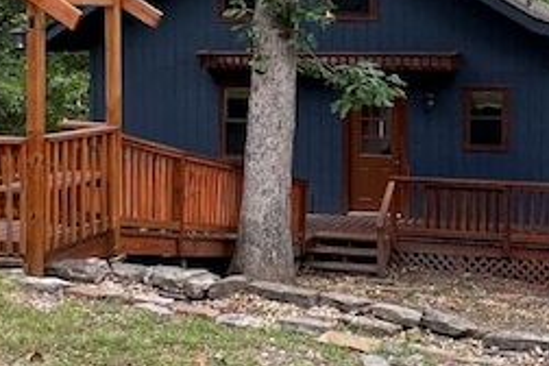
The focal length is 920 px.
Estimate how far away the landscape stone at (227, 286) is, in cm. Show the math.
Endpoints: (205, 293), (249, 282)
Actual span ≈ 36.6 cm
Apparent span = √((249 - 205)² + (293 - 282)²) = 45 px
Depth = focal length · actual span / apparent span = 920 · 36.6 / 45 = 748.3 cm
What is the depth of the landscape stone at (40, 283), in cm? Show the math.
Endpoints: (17, 279), (69, 284)
Actual span ≈ 39.4 cm
Apparent span = √((69 - 17)² + (284 - 279)²) = 52 px
Depth = focal length · actual span / apparent span = 920 · 39.4 / 52 = 697.1 cm
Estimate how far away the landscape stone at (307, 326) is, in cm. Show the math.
Endpoints: (277, 317), (330, 329)
Actual span ≈ 39.4 cm
Apparent span = √((330 - 277)² + (329 - 317)²) = 54 px
Depth = focal length · actual span / apparent span = 920 · 39.4 / 54 = 671.3 cm
